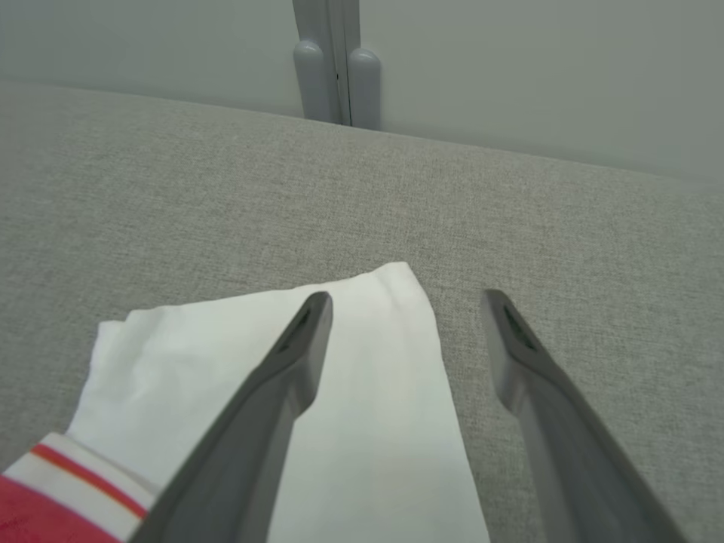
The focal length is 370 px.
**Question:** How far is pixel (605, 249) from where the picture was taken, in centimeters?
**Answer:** The camera is 17.5 cm from pixel (605, 249).

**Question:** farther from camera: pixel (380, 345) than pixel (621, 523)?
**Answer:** Yes.

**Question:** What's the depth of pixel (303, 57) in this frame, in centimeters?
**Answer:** 45.4 cm or so.

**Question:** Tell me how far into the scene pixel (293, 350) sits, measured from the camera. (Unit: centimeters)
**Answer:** Roughly 8.6 cm.

